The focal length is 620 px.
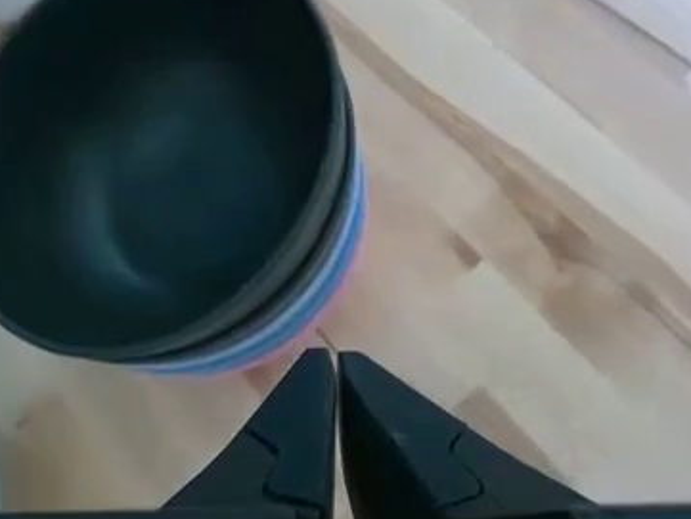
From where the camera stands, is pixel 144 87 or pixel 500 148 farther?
pixel 500 148

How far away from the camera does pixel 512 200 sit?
1.081ft

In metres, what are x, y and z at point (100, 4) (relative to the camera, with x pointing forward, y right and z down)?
(0.233, -0.094, -0.098)

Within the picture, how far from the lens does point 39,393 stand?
13.24 inches

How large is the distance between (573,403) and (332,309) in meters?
0.123

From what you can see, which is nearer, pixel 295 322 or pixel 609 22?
pixel 295 322

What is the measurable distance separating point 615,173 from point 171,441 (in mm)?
265

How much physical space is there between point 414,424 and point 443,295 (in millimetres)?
246

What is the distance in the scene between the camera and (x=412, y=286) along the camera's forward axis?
32.5cm

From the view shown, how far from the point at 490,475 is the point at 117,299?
0.638ft

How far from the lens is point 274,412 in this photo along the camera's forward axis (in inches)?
3.09

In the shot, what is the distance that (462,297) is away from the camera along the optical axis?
320mm

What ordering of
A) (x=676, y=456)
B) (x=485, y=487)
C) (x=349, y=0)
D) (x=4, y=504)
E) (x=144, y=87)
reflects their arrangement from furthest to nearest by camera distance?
1. (x=349, y=0)
2. (x=4, y=504)
3. (x=676, y=456)
4. (x=144, y=87)
5. (x=485, y=487)

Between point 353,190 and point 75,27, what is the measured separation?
0.126 meters

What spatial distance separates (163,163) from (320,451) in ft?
0.676

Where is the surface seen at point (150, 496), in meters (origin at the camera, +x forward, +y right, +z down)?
(0.314, -0.101, 0.123)

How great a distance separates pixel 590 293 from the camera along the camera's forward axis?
31.2 centimetres

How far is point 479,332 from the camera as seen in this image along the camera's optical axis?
0.314 meters

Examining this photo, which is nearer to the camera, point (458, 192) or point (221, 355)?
point (221, 355)

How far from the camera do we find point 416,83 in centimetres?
35.4

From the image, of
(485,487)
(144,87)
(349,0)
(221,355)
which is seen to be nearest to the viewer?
(485,487)

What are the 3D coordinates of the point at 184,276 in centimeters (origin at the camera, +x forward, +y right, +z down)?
(23.7, -6.2, 0.7)

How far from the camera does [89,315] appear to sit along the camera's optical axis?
22.0 centimetres
